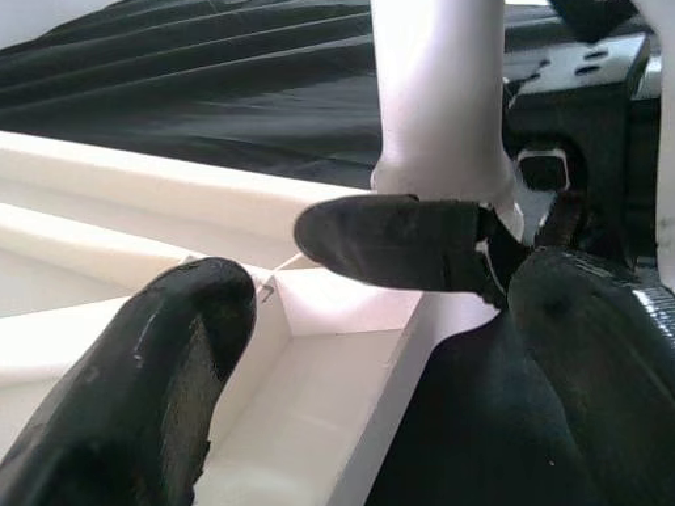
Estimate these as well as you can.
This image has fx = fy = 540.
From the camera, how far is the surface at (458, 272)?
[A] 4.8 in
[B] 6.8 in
A
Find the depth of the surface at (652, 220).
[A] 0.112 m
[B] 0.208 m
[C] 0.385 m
A
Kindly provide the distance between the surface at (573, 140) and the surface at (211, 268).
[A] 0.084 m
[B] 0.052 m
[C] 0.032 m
A
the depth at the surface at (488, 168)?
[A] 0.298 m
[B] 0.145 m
B
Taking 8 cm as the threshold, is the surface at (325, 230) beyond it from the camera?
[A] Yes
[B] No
A
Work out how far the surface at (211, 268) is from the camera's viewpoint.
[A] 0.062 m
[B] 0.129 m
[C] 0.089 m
C
